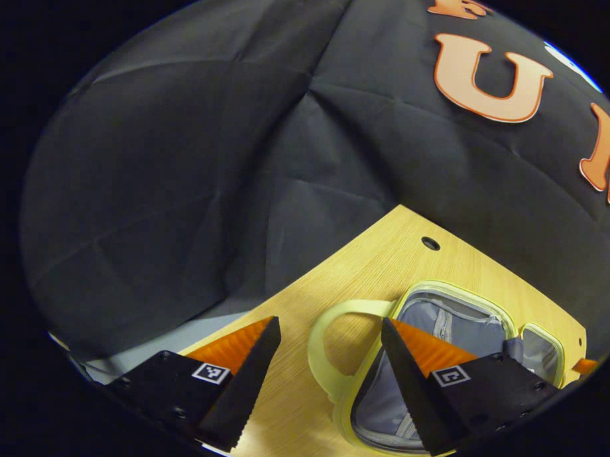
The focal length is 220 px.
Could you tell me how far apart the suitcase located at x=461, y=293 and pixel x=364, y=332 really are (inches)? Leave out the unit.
7.0
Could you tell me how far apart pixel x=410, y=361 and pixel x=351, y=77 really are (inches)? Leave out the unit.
28.5
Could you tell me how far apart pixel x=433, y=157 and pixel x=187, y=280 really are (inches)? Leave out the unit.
37.3
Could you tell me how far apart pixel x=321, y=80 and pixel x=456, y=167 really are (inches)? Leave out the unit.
20.1
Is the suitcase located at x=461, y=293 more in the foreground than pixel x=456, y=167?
yes
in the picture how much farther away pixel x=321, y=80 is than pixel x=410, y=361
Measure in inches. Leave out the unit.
17.4
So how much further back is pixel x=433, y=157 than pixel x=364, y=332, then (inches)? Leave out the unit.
10.2
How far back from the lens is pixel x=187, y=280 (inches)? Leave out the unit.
27.6
